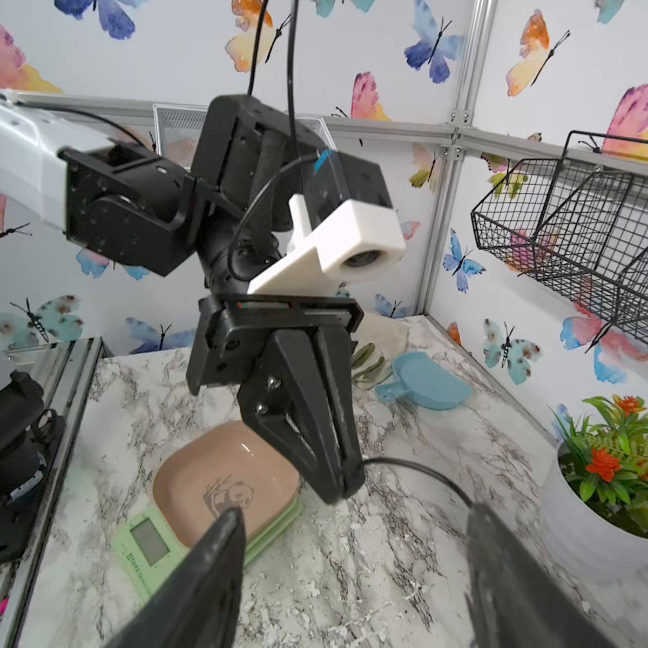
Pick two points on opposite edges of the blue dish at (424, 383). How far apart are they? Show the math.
Actual size ≈ 11.7 cm
Edge pixels: (393, 369), (447, 409)
Size in the image = √((447 - 393)² + (409 - 369)²) = 67 px
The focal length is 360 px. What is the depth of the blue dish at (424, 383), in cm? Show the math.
Depth = focal length · actual size / size in the image = 360 · 11.7 / 67 = 62.9 cm
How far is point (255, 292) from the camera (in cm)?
18.6
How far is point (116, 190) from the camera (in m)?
0.208
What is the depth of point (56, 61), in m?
0.512
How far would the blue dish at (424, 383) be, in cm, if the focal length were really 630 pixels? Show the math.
Depth = focal length · actual size / size in the image = 630 · 11.7 / 67 = 110.0 cm
